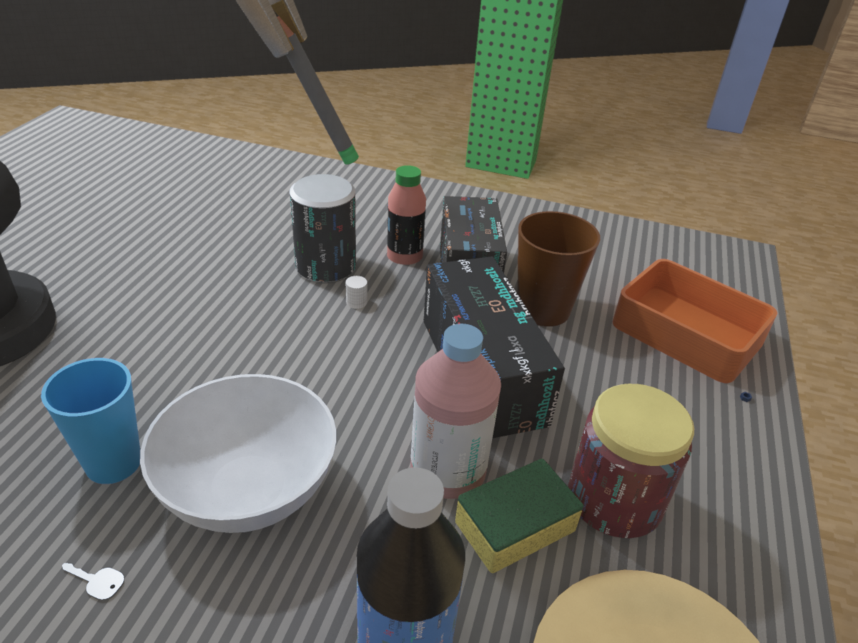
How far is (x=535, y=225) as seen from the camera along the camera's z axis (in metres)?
0.795

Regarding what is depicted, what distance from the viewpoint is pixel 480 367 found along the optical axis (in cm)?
54.8

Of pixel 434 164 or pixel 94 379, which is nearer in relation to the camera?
pixel 94 379

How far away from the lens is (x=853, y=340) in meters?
1.979

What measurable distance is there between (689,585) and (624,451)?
120mm

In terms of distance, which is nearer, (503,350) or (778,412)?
(503,350)

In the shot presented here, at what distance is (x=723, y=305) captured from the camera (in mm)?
820

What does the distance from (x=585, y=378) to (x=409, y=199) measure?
0.291 m

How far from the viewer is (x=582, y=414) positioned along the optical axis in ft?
2.293

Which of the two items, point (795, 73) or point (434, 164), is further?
point (795, 73)

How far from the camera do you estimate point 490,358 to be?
63.7 centimetres

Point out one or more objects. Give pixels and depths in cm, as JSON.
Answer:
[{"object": "bottle", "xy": [410, 566], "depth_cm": 38.3}, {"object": "can", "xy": [324, 227], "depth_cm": 79.1}]

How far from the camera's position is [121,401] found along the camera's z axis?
556mm

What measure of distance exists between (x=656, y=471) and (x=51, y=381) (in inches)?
18.88

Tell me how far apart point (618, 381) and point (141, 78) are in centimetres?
303.3

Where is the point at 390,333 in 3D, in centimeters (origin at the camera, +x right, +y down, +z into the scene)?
(-4.3, 1.3, 77.9)

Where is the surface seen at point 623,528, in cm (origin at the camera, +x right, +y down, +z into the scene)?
(15.8, 16.9, 57.5)

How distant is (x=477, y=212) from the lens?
2.767 feet
